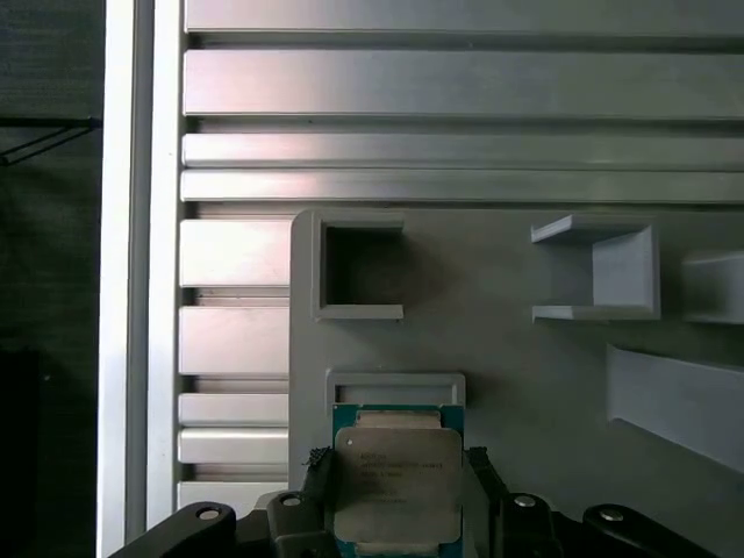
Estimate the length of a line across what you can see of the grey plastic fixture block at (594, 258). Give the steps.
Physical size ≈ 3.8 cm
Opposite edges: (594, 215), (596, 319)
Apparent size = √((596 - 594)² + (319 - 215)²) = 104 px
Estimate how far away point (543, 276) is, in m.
0.205
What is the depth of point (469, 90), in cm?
21.4
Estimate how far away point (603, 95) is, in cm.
21.4
